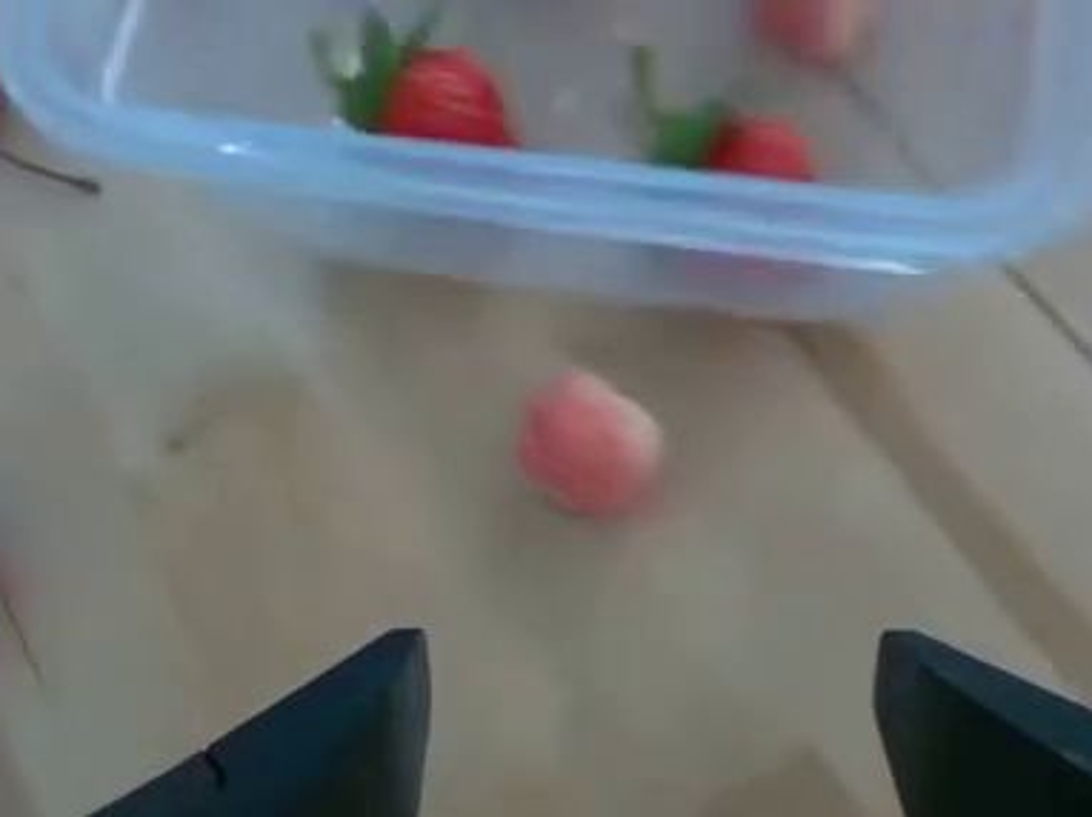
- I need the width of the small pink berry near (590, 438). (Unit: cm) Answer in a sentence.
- The small pink berry near (590, 438) is approximately 2.7 cm in width.
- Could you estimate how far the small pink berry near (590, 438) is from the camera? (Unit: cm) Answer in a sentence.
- From where the picture was taken, the small pink berry near (590, 438) is about 16.5 cm away.
